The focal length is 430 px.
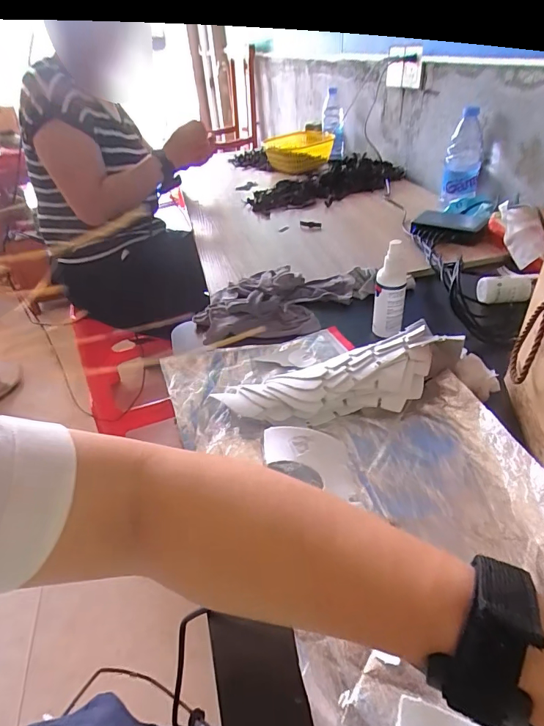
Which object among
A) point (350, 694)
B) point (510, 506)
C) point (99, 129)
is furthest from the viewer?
point (99, 129)

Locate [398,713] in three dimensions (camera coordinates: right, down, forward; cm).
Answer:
(7.7, 21.4, 26.1)

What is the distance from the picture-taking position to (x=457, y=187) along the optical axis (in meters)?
0.92

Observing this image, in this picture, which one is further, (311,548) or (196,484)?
(196,484)

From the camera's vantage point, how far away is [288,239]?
885 millimetres

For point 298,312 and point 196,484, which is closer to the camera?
point 196,484

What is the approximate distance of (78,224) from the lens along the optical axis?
1055 millimetres

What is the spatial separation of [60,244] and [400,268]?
94.3 cm

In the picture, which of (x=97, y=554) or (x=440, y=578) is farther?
(x=97, y=554)

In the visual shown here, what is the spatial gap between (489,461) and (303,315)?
12.70 inches

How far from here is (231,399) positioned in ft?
1.59

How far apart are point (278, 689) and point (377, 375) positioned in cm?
29.6

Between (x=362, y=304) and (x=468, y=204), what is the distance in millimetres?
417

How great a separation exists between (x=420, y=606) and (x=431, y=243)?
724 mm

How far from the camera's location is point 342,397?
0.47 m

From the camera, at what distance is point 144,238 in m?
1.15

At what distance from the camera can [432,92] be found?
1037mm

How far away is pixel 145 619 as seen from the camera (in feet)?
3.31

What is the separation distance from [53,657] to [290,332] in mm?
943

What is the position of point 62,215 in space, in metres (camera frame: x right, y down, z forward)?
(-0.505, -0.356, 1.028)

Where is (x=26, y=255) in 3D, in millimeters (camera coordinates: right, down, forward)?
(-1234, -540, 2146)

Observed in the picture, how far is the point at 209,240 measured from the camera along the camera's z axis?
3.175 ft

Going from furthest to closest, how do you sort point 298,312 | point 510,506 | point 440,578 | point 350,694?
point 298,312 → point 510,506 → point 350,694 → point 440,578
